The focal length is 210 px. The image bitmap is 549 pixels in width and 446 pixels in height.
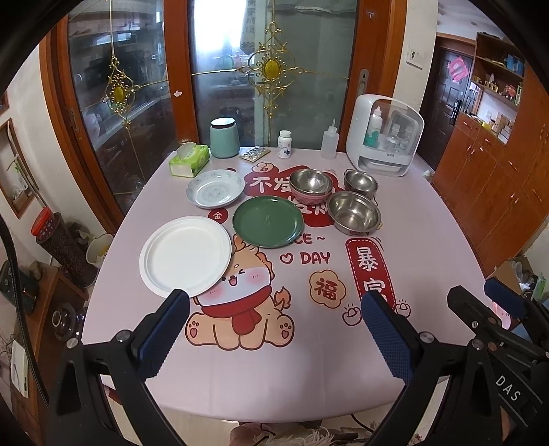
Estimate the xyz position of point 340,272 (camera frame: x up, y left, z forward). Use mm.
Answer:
(-89, -150, 449)

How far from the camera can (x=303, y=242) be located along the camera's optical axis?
1.647 ft

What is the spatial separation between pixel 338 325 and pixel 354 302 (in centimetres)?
6.5

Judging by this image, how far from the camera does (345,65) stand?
570 mm

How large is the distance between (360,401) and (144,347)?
0.392 meters

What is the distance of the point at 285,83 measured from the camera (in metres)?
0.642

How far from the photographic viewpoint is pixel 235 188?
0.611 m

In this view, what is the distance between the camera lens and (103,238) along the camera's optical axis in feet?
3.871

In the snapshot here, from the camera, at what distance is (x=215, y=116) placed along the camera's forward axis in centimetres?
73.7

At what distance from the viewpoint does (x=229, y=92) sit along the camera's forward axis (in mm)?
662

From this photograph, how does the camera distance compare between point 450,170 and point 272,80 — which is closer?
point 272,80

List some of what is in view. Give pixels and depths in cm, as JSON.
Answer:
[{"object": "steel bowl", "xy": [309, 180], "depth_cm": 58.8}, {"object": "tissue pack", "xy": [189, 160], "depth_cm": 63.9}]

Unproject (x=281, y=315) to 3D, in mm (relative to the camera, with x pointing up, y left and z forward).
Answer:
(-158, -16, 383)

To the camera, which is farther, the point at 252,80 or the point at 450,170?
the point at 450,170

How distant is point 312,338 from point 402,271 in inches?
11.22

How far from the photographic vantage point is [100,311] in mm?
343

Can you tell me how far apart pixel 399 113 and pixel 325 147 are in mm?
327

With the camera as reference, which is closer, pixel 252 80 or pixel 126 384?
pixel 126 384
